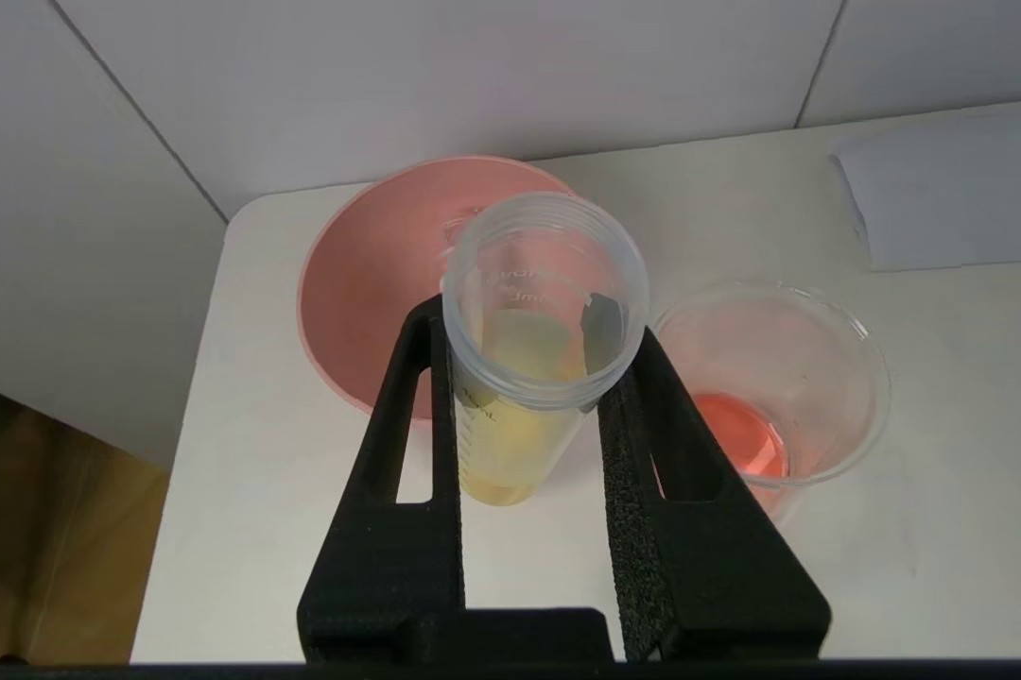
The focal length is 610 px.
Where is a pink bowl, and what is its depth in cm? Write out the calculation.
Position in the image: (374, 263)
Edges: (310, 359), (496, 157)
Size in pixels = sqrt((496 - 310)^2 + (359 - 157)^2) = 275 px
Physical size: about 14.1 cm
Distance = focal length * physical size / size in pixels = 610 * 14.1 / 275 = 31.3 cm
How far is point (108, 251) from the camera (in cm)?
48.4
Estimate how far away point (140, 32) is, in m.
0.321
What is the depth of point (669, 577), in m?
0.069
